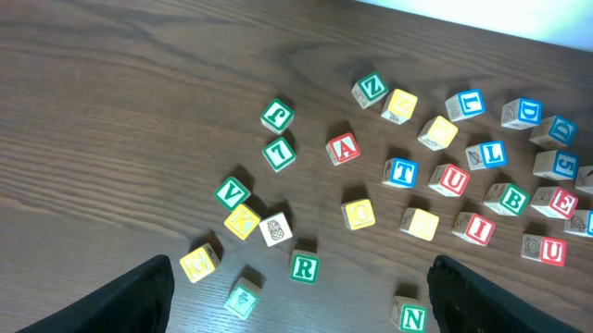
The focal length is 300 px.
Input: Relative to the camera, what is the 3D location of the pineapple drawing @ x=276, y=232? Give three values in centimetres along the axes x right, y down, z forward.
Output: [-2.5, 7.5, 34.3]
